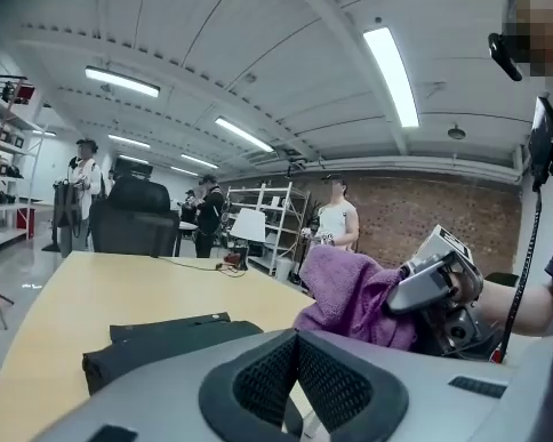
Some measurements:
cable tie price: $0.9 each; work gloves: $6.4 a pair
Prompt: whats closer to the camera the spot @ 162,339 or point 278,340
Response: point 278,340

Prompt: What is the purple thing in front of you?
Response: It is a soft, crumpled cloth that looks like a towel.

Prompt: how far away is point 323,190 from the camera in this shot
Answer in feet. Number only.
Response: 12.2

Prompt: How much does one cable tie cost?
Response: $0.9

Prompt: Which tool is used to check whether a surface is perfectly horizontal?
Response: A spirit level

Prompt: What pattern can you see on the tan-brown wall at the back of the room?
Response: It has a brick pattern.

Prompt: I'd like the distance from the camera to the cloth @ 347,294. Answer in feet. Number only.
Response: 0.4

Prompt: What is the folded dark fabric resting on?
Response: The folded dark fabric is on the light wooden table.

